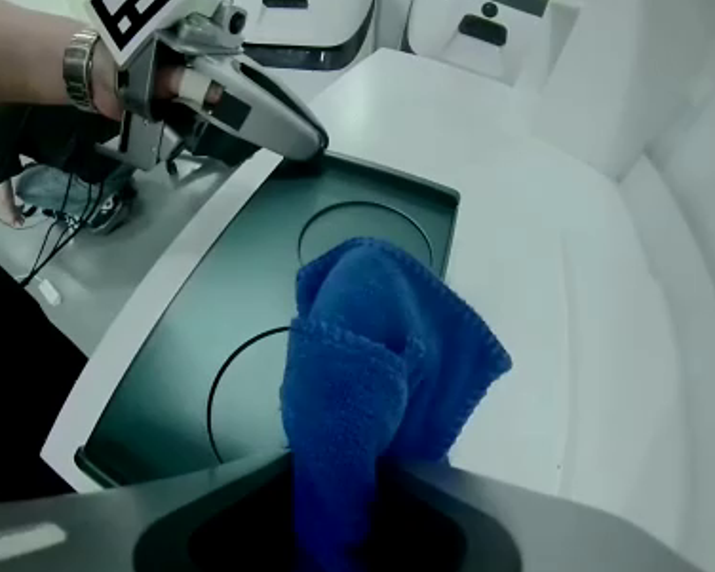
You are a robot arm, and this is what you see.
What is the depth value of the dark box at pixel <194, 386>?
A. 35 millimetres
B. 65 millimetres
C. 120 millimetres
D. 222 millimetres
C

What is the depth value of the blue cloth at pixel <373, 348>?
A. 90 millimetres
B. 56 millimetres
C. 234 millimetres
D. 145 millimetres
A

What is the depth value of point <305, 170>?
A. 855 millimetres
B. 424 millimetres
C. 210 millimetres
C

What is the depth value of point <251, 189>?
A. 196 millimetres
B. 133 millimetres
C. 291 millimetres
C

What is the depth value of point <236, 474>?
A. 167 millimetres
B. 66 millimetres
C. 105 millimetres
B

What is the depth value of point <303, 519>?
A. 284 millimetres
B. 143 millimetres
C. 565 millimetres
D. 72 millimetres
D

